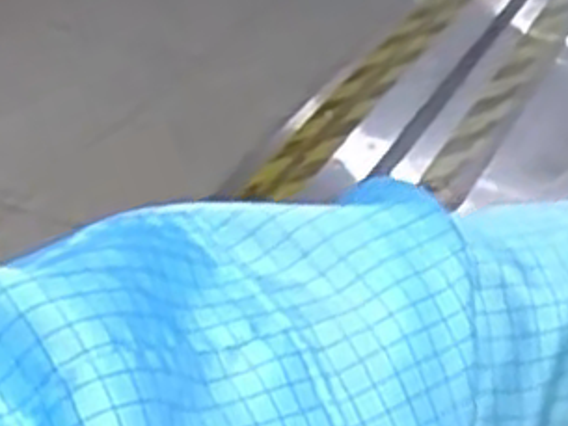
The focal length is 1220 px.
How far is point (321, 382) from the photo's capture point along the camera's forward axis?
0.227 metres

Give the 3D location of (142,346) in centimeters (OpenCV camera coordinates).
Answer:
(-2.2, 2.1, 19.9)

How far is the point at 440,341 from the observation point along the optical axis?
0.238m

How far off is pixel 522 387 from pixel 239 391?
0.063 meters

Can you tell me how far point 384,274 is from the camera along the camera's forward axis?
0.243m

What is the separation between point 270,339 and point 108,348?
4.2 cm

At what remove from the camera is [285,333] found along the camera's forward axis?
0.755 feet

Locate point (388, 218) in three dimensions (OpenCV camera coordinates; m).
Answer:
(0.021, 0.001, 0.248)

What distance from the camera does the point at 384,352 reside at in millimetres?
233

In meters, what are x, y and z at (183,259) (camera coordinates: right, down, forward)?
(-0.019, 0.009, 0.233)

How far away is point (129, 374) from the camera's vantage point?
0.633 ft

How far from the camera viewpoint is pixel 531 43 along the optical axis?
252.0 centimetres

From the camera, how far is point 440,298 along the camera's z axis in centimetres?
24.1

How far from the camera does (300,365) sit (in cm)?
22.7

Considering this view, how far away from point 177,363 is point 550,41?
2.401 meters

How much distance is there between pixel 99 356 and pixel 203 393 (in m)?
0.027
